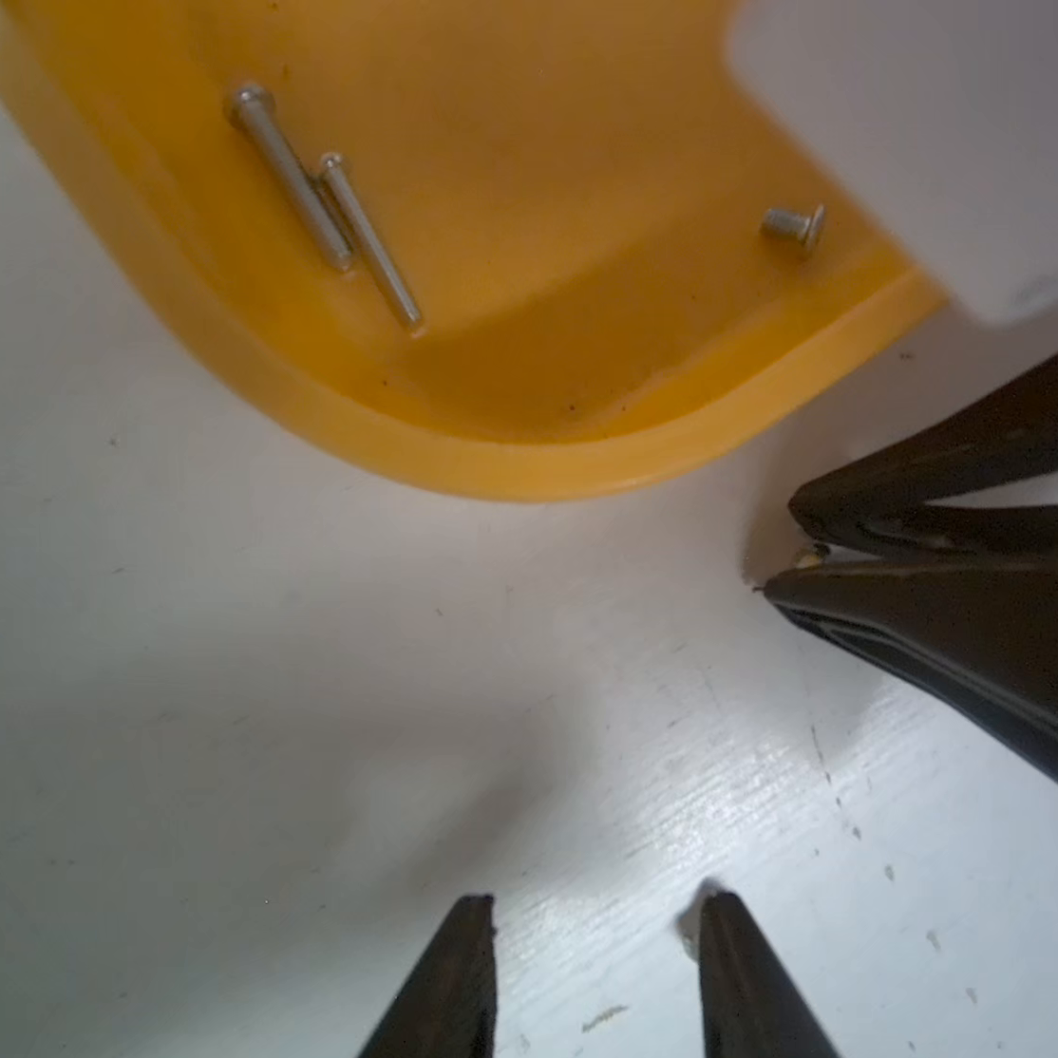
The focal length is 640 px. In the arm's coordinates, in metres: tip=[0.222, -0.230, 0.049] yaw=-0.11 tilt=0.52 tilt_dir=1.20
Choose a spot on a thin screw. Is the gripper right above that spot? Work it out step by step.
Thin screw: pixel (249, 104)
Where the gripper would land: (577, 822)
Offset right in the image: about -0.064 m
Offset up in the image: about 0.132 m
Image right, in the arm's axes = (cos(yaw), sin(yaw)) = (cos(-0.11), sin(-0.11)) = (0.994, -0.110)
Image up, in the arm's axes = (-sin(yaw), cos(yaw)) = (0.110, 0.994)
Move = offset right * image right + offset up * image up = -0.064 * (0.994, -0.110) + 0.132 * (0.110, 0.994) = (-0.049, 0.138) m
New position = tip + move = (0.222, -0.230) + (-0.049, 0.138) = (0.173, -0.092) m
Length of the move = sqrt((-0.049)^2 + 0.138^2) = 0.146 m
Lined up (within 0.02 m)? 0.146 >= 0.02, so no
